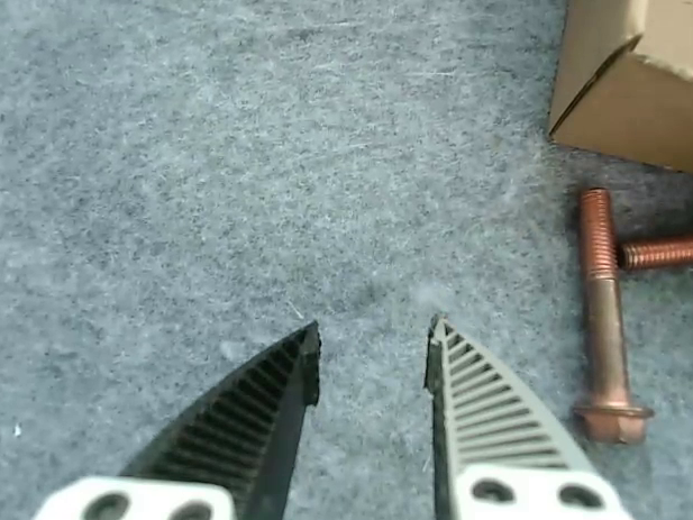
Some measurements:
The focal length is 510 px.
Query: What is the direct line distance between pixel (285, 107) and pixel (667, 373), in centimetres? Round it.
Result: 15
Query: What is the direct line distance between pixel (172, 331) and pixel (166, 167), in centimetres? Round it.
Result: 5
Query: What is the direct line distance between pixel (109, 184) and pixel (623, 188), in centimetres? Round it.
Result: 17
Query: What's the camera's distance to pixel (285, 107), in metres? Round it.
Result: 0.17
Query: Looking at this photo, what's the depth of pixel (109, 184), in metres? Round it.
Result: 0.17
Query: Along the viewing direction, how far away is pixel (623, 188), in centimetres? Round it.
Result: 16
